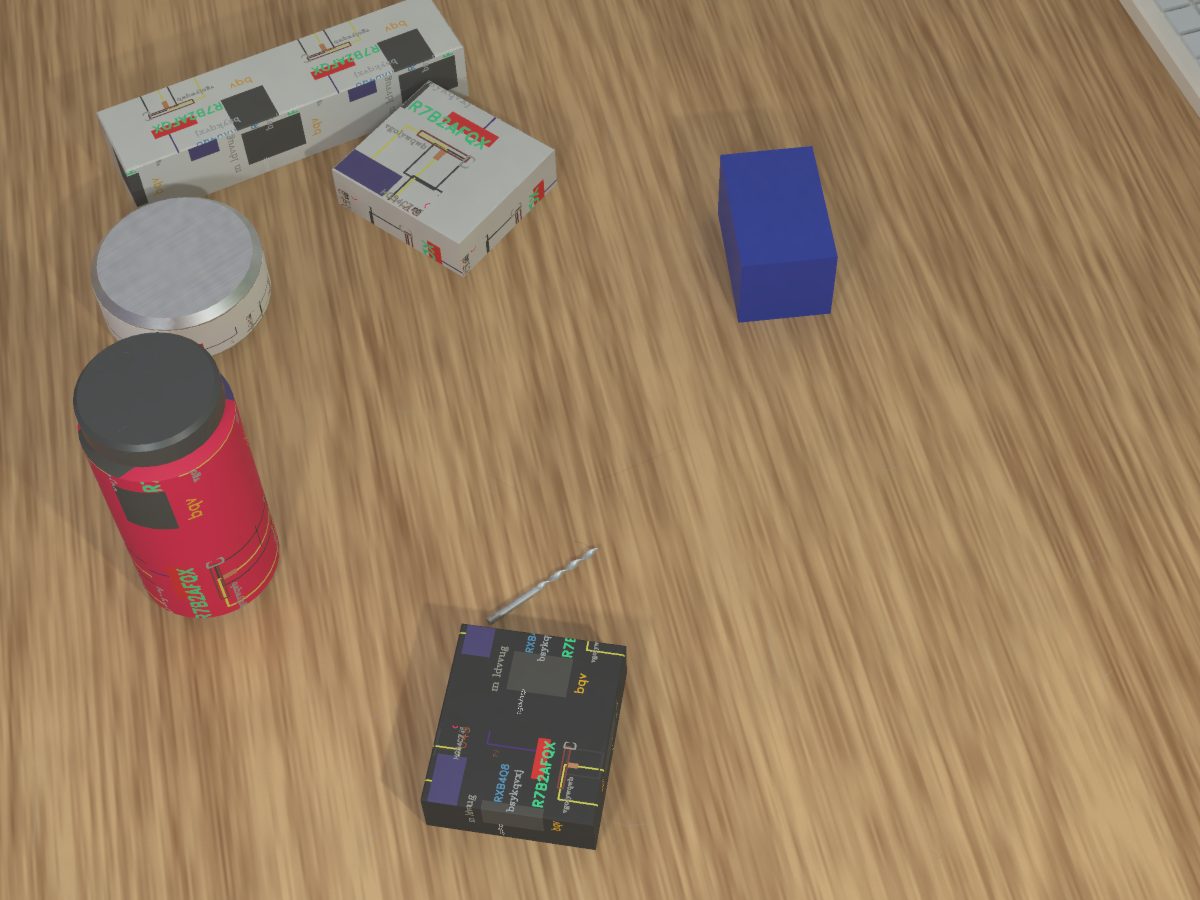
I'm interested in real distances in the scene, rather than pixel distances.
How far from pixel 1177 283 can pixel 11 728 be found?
1.974 ft

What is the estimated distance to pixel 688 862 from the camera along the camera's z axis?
0.799 meters

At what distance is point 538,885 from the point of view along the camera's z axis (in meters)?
0.795

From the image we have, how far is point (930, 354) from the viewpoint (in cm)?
94.3

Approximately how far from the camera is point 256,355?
0.952 metres

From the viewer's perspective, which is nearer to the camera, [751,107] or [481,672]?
[481,672]

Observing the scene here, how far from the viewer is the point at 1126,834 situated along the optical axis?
80.2cm

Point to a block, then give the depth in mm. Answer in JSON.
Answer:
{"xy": [776, 234], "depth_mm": 931}

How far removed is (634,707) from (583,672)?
3.5 cm

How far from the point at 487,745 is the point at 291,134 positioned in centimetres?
37.4

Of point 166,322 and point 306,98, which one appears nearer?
point 166,322

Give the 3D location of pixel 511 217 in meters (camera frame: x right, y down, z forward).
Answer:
(-0.046, -0.120, 0.987)

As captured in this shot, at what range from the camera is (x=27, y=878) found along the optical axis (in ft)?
2.631

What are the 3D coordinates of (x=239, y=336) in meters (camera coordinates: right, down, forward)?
(-0.179, -0.056, 0.949)

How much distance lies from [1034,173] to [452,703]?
1.423 ft

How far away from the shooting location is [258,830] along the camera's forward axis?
812 millimetres

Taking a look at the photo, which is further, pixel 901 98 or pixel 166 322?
pixel 901 98

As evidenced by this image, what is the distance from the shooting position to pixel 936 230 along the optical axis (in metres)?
0.987
